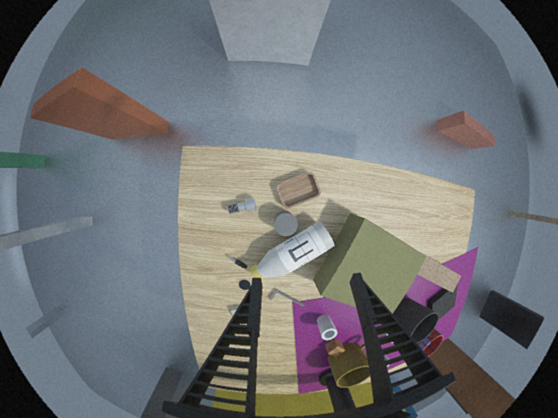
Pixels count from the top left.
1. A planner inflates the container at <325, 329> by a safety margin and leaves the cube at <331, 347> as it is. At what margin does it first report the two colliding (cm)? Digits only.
6.0
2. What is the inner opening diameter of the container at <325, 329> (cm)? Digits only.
2.3
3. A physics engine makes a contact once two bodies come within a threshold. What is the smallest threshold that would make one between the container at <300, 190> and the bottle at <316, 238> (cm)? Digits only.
3.8
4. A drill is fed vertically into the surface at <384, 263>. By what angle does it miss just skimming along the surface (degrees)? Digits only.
90
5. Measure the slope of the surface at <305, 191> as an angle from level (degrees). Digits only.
0
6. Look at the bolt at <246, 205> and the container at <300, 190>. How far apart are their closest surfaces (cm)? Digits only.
4.0
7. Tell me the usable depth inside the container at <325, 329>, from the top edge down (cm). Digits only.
4.6
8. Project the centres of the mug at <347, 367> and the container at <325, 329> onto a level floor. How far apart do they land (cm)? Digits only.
16.5
